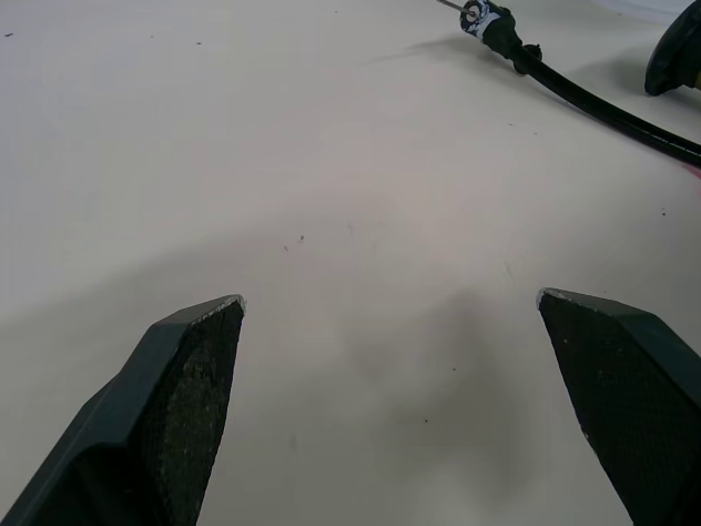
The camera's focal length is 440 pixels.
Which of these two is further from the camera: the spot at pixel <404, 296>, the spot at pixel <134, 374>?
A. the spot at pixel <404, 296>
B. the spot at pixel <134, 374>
A

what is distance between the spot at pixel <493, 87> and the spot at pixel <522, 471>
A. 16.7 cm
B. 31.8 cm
A

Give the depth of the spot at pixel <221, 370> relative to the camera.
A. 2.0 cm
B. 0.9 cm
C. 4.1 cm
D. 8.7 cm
D

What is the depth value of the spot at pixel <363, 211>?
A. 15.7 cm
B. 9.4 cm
A

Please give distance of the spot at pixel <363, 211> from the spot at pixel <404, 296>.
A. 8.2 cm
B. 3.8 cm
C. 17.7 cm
B

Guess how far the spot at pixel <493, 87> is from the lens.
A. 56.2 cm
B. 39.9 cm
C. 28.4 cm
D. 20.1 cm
D

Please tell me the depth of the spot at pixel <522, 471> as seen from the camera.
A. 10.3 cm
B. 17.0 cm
A

